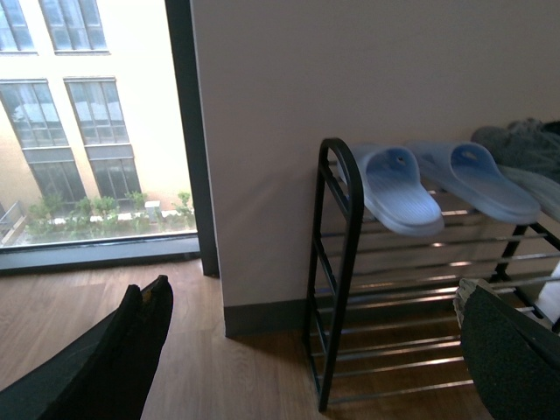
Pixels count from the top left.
Find the depth of the slippers near <461, 182>.

The camera is 19.7 inches from the slippers near <461, 182>.

Find the depth of the point at <59, 231>.

The camera is 43.3 inches from the point at <59, 231>.

Find the depth of the point at <260, 376>.

The camera is 31.2 inches from the point at <260, 376>.

Find the depth of the point at <72, 297>.

The camera is 39.1 inches from the point at <72, 297>.

Find the depth of the point at <55, 124>.

The camera is 35.4 inches from the point at <55, 124>.

Find the depth of the grey shoes near <525, 150>.

The camera is 20.3 inches from the grey shoes near <525, 150>.

Depth to the point at <306, 264>, please.

It's roughly 29.5 inches from the lens.

